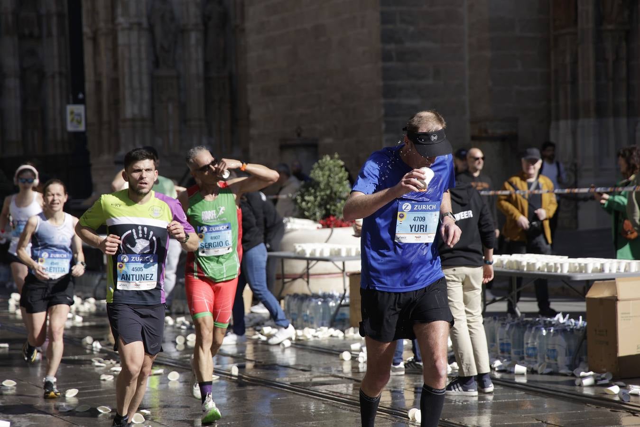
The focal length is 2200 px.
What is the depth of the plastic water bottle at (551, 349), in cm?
1748.4
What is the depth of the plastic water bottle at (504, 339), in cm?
1843.9
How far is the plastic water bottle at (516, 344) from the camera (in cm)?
1810.1
